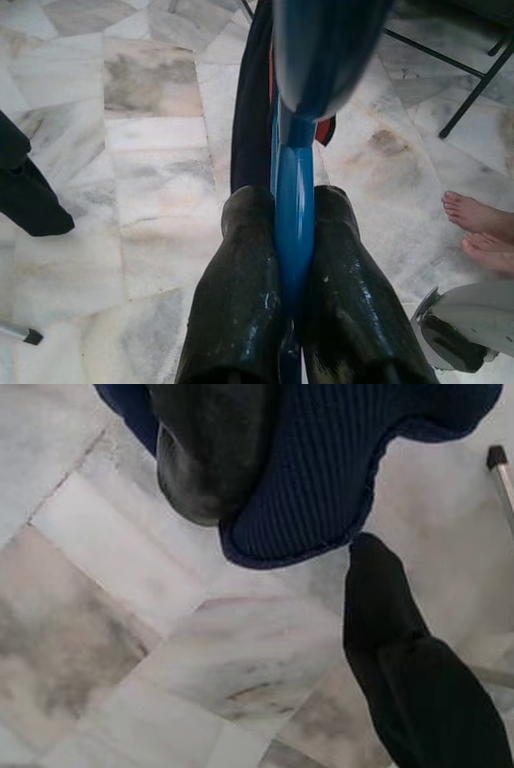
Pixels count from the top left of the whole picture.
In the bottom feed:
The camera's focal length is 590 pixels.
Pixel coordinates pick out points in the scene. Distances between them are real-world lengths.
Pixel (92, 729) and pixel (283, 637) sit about 399 mm from each other.
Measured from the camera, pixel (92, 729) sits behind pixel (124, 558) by 191 mm.
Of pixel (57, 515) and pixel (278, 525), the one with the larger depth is pixel (57, 515).
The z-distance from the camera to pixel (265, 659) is 1065 mm.
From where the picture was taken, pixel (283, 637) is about 1041 mm away.
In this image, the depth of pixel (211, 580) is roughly 950 mm.
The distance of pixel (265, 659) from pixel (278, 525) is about 1004 mm.
